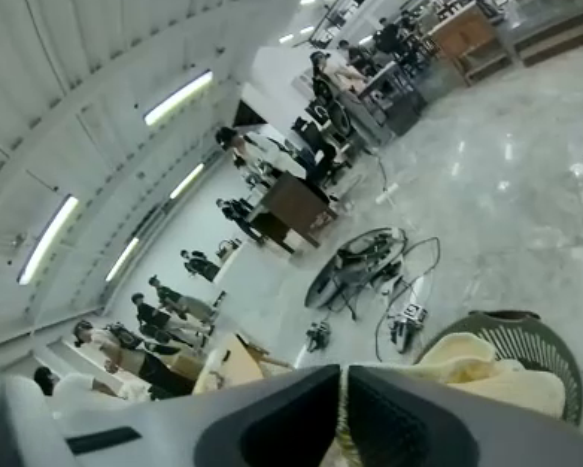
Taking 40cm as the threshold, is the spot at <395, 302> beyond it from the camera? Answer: yes
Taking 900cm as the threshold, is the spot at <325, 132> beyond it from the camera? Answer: no
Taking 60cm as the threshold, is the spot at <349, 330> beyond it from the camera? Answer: yes
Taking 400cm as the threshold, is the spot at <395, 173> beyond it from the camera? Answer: no
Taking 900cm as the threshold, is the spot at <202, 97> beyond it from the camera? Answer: no
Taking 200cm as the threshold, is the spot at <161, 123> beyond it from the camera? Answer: yes
